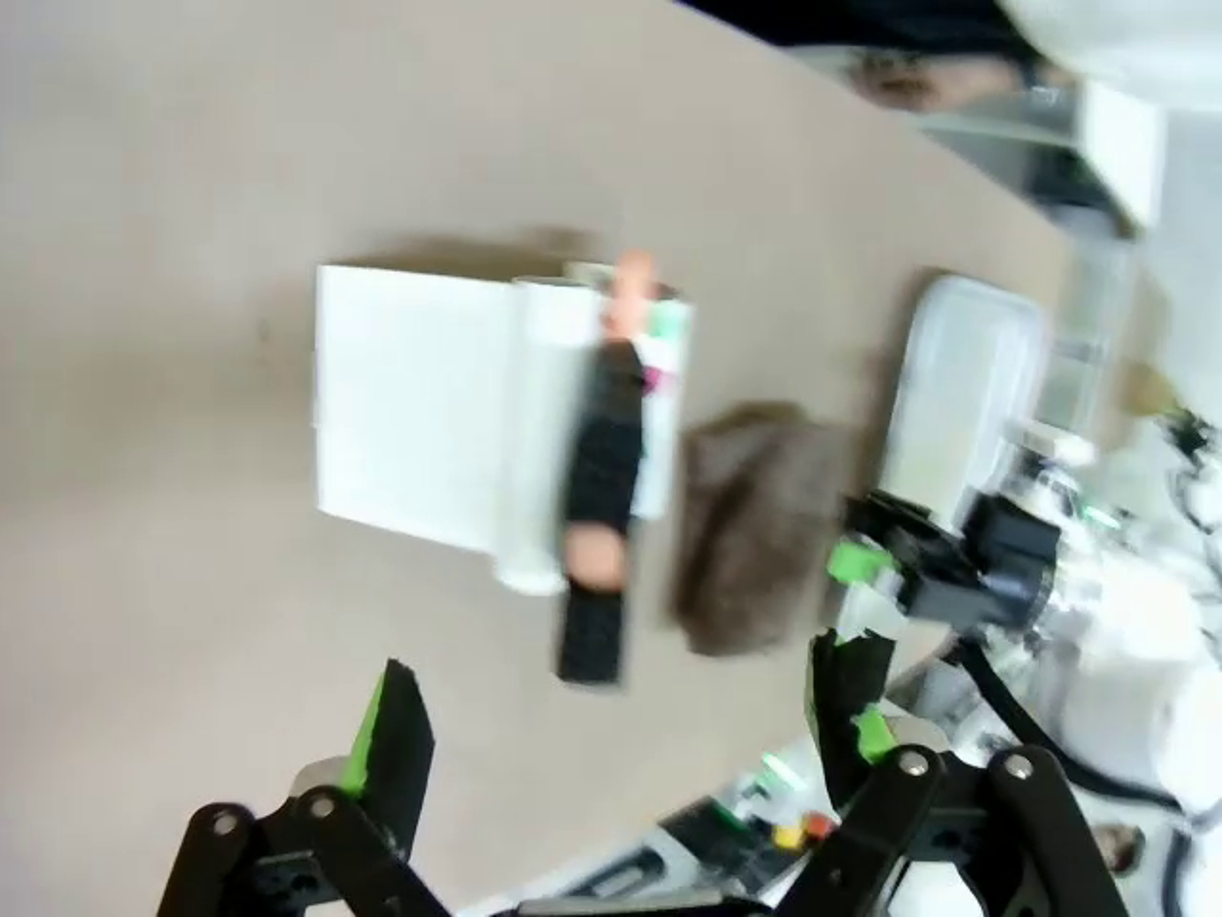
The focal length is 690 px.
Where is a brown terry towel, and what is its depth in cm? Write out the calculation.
Position in the image: (766, 482)
Endpoints: (754, 650), (770, 406)
Size in the image = √((770 − 754)² + (650 − 406)²) = 245 px
Real size ≈ 16.7 cm
Depth = focal length × real size ÷ size in the image = 690 × 16.7 ÷ 245 = 47.0 cm
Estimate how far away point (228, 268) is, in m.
0.214
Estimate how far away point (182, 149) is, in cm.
18.6
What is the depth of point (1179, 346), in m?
2.743
